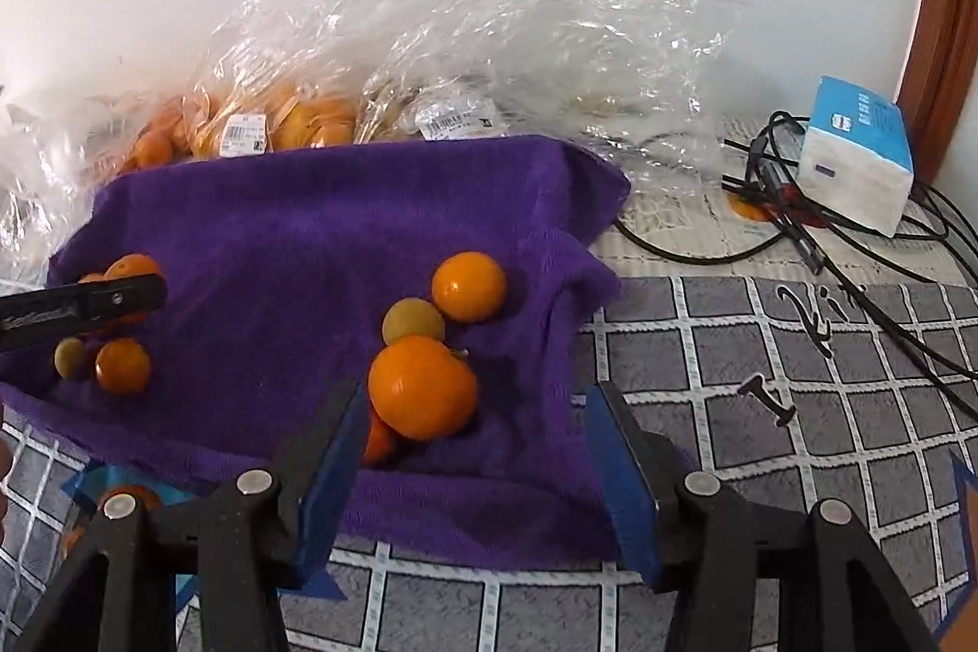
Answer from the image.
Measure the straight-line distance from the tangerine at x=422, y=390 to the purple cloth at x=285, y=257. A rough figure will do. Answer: 15 centimetres.
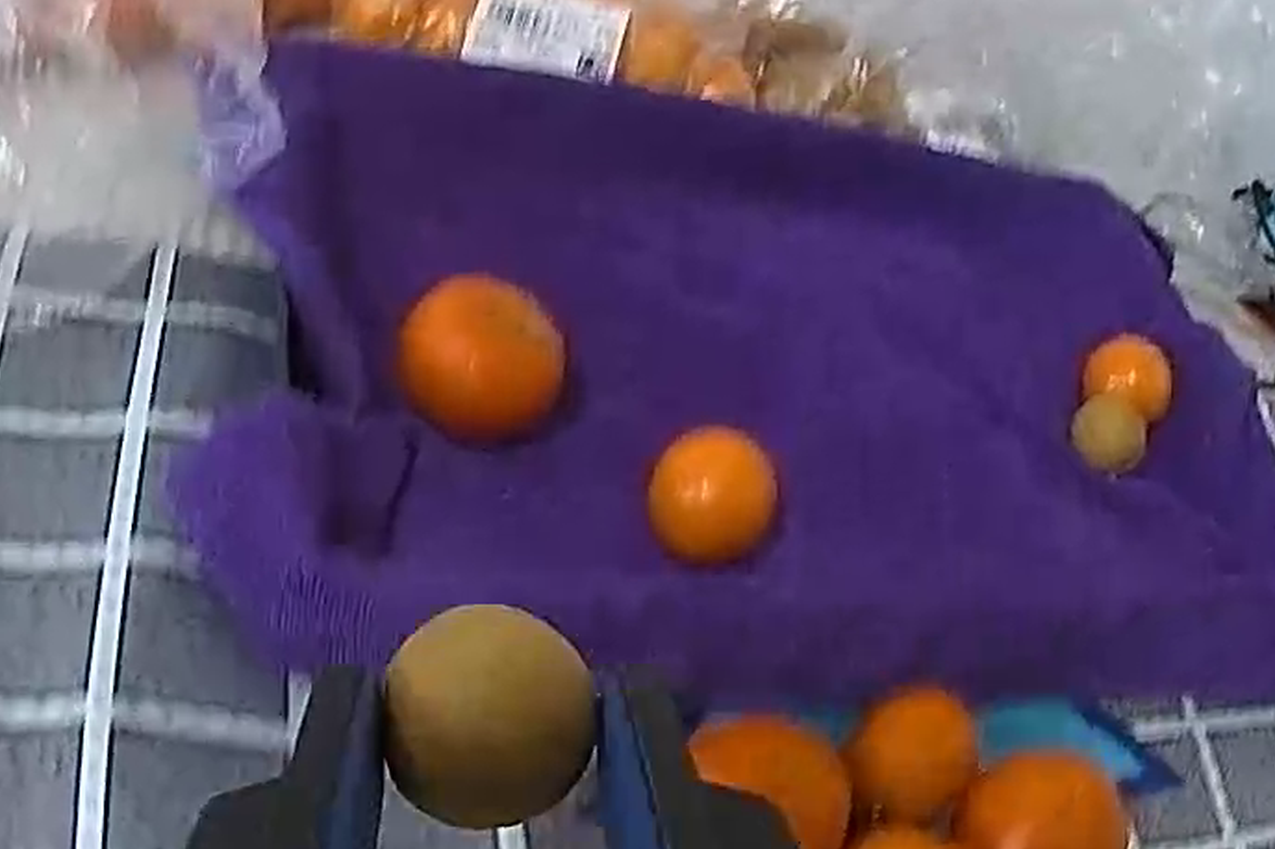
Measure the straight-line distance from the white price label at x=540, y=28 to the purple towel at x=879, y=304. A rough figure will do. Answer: 16 centimetres.
